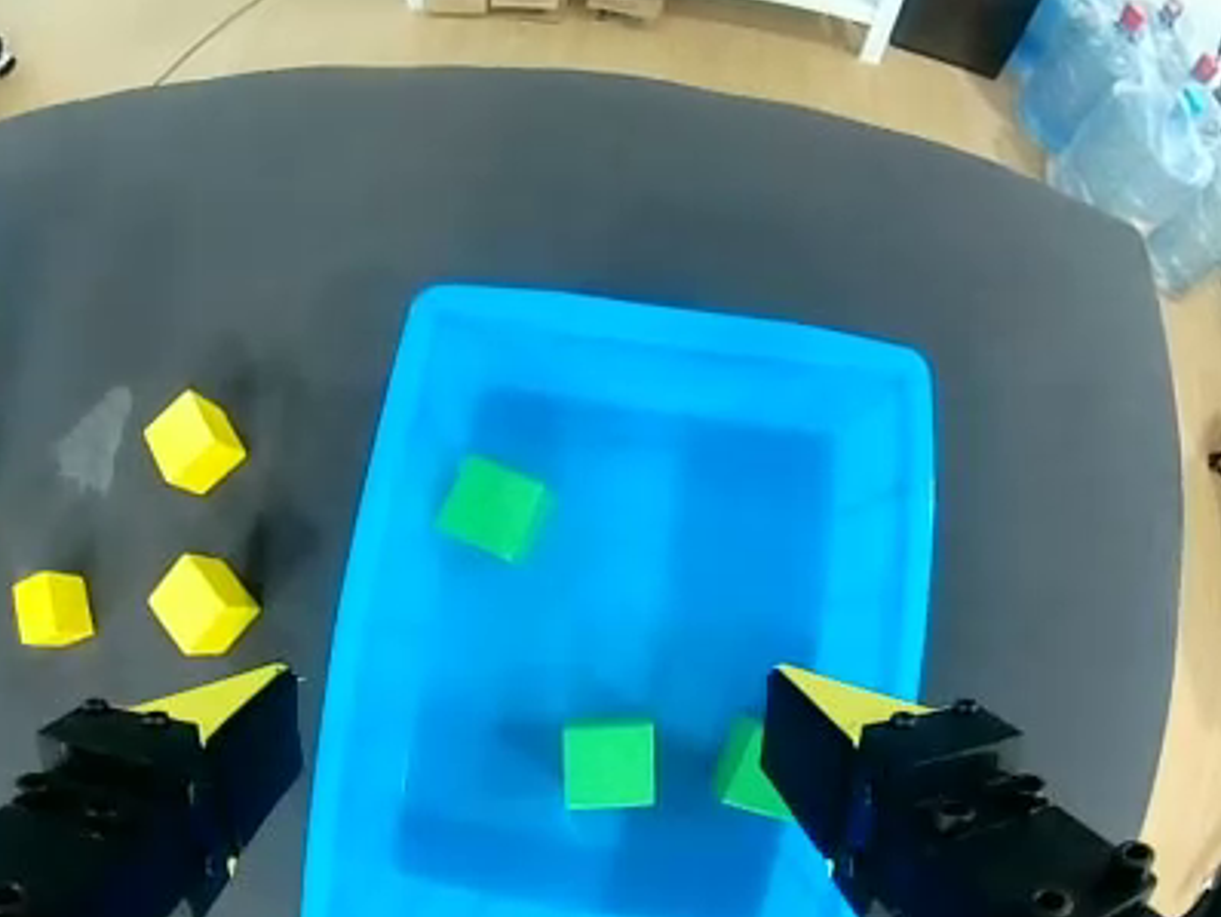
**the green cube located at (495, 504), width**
Looks like 3.3 centimetres.

